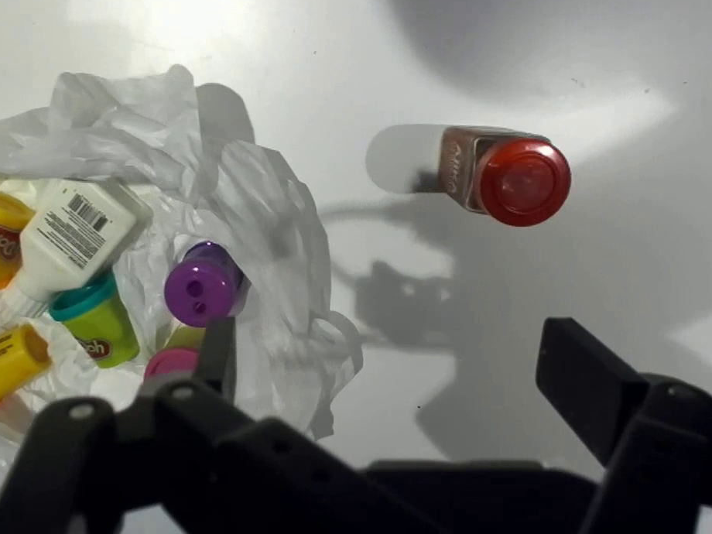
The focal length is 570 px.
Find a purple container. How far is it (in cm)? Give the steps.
Position in the image: (200, 288)
Edges: (177, 264), (231, 310)
Apparent size = √((231 - 177)² + (310 - 264)²) = 71 px
Physical size ≈ 4.6 cm
Distance = focal length · physical size / apparent size = 570 · 4.6 / 71 = 36.9 cm
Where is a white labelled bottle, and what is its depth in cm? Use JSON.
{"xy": [76, 224], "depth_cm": 37.6}
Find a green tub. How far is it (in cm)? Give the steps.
Position in the image: (114, 333)
Edges: (78, 288), (116, 365)
Apparent size = √((116 - 78)² + (365 - 288)²) = 86 px
Physical size ≈ 6.1 cm
Distance = focal length · physical size / apparent size = 570 · 6.1 / 86 = 40.4 cm
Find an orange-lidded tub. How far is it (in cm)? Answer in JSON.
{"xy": [5, 363], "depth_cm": 40.5}
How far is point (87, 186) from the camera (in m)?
0.369
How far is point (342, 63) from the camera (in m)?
0.372
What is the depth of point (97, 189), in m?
0.369
